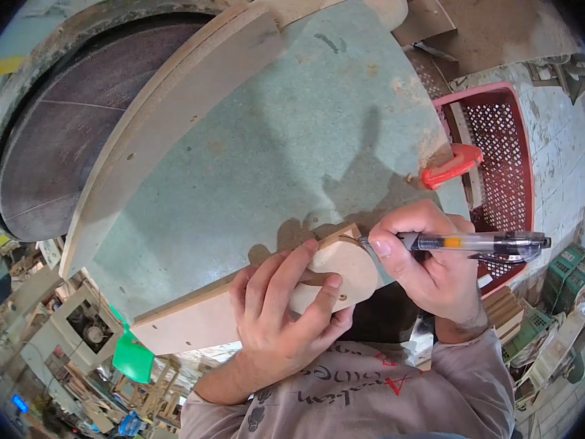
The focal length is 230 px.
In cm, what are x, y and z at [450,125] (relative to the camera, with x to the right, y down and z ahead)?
(56.2, -33.9, 60.4)

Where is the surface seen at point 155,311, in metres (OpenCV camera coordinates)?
(-0.189, 0.126, 0.249)

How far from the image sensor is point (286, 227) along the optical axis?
0.604 feet

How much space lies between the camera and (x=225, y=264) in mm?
204

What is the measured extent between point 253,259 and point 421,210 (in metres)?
0.144

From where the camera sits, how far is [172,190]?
0.593 feet

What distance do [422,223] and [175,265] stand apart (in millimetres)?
226

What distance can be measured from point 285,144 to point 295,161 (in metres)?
0.015

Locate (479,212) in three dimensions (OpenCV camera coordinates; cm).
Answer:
(79.8, -3.7, 71.3)

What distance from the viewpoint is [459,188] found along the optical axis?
0.155 metres

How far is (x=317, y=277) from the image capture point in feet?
0.589

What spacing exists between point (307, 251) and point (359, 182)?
65 millimetres

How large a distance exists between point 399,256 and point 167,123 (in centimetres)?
20.0

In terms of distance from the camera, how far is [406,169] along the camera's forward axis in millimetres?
156

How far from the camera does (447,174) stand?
0.137m

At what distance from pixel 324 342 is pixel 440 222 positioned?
0.469ft

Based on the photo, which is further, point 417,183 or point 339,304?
point 339,304

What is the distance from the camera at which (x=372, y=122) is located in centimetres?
14.7

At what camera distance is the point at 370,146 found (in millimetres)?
153
